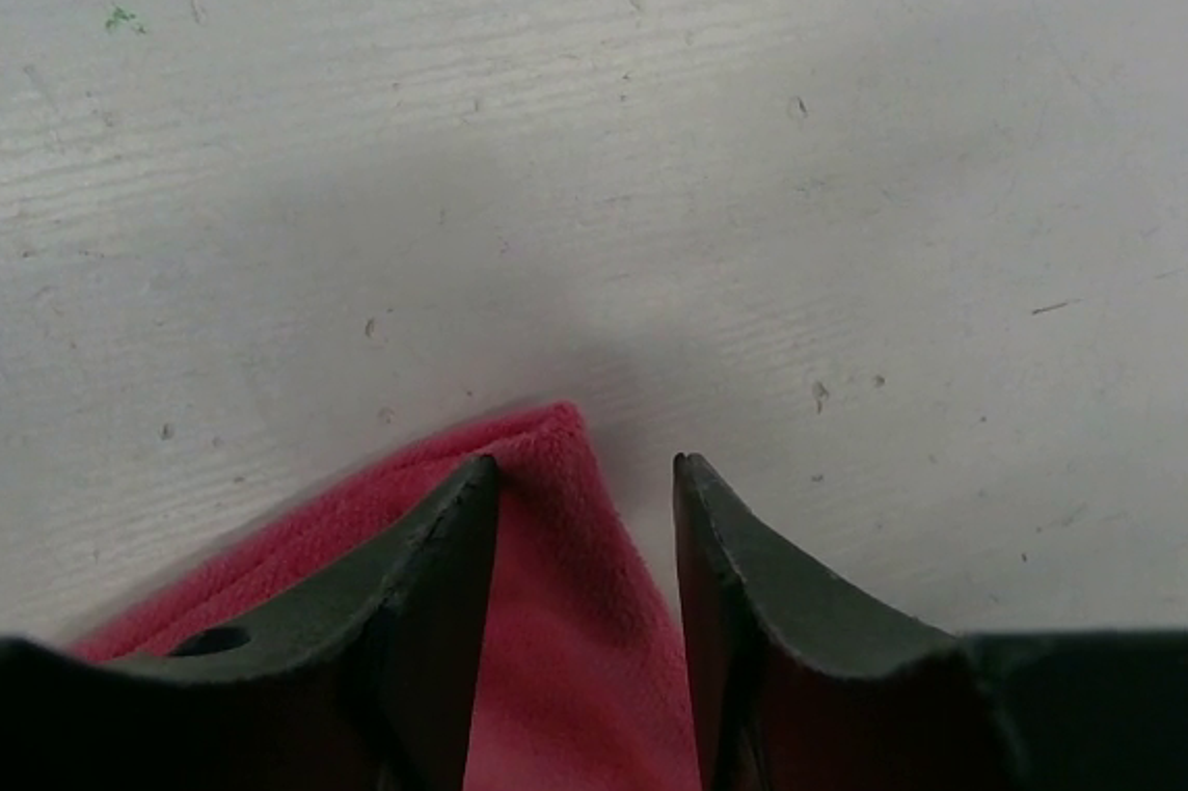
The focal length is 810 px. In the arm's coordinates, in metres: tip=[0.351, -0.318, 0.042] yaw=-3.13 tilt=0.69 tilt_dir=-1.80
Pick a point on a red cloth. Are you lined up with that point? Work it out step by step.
Red cloth: pixel (584, 719)
Going straight down, the gripper lands at: (571, 431)
Error right in the picture ≈ 0.002 m
Error up in the picture ≈ -0.063 m
Picture right, in the arm's axes = (cos(yaw), sin(yaw)) = (cos(-3.13), sin(-3.13)) = (-1.000, -0.012)
Picture up, in the arm's axes = (-sin(yaw), cos(yaw)) = (0.012, -1.000)
Move = error right × picture right + error up × picture up = 0.002 × (-1.000, -0.012) + (-0.063) × (0.012, -1.000) = (-0.003, 0.063) m
New position = tip + move = (0.351, -0.318) + (-0.003, 0.063) = (0.348, -0.255) m
Length of the move = √((-0.003)² + 0.063²) = 0.063 m
Lined up (within 0.02 m)? 0.063 ≥ 0.02, so no
